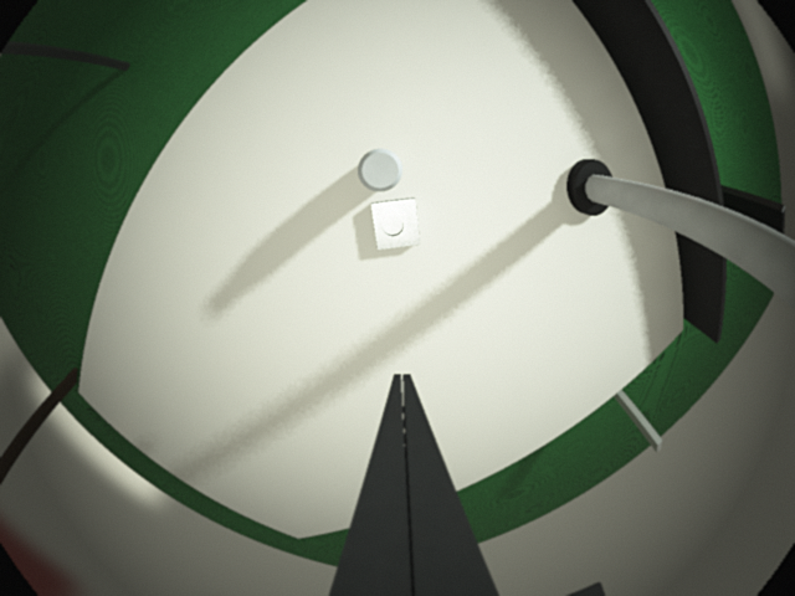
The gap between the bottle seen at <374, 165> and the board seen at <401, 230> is 19 mm.
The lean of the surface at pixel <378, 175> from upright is 90 deg.
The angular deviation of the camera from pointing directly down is 26 deg.
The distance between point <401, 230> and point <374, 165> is 156 mm.
